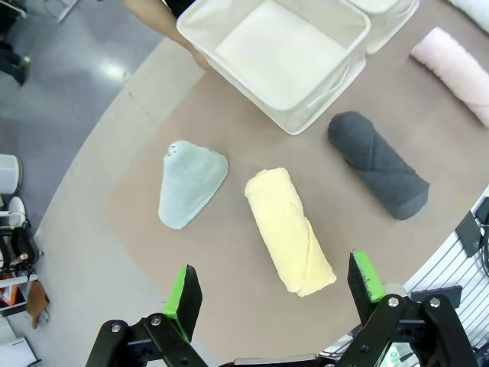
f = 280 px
Query: narrower than 4.3 cm, the yellow towel @ (304, 271)?
[1] No
[2] Yes
Result: 1
Query: i need the depth for the yellow towel @ (304, 271)
[1] 18.0 cm
[2] 43.5 cm
[3] 28.0 cm
[4] 67.6 cm
Result: 2
